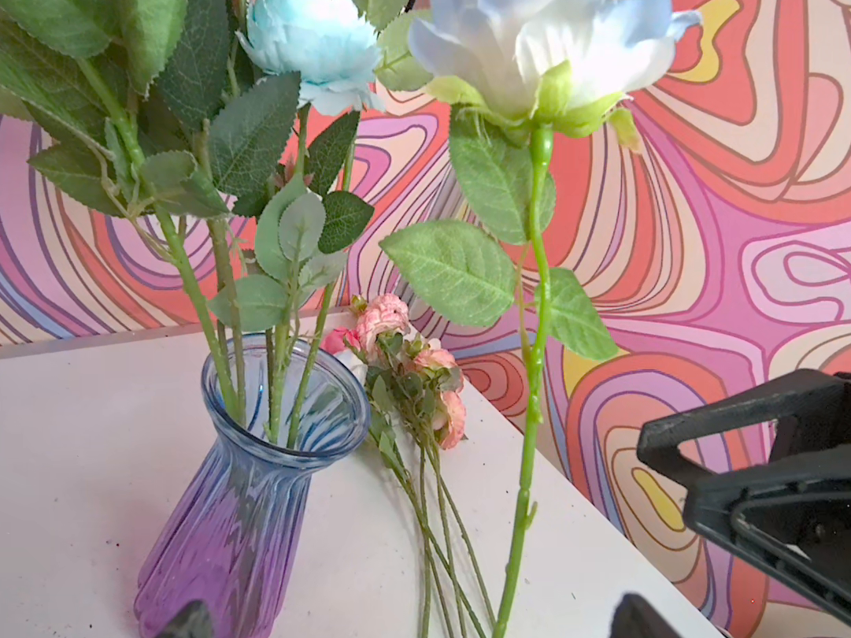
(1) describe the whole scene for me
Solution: A ribbed glass container holding leafy stems and a light blue flower stands on a white surface, with a bunch of pink flowers lying beside it. Another pale flower on a long green stem is upright in the foreground. A black gripper-like part is on the right, and a colorful swirly backdrop is behind everything.
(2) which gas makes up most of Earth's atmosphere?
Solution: Nitrogen
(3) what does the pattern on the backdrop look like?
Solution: It has swirling, psychedelic loops and curves in red, pink, purple, cream and yellow.
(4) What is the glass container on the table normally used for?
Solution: Holding flowers
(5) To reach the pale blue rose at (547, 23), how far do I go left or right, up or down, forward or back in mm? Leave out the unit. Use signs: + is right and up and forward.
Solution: 45, 94, 123
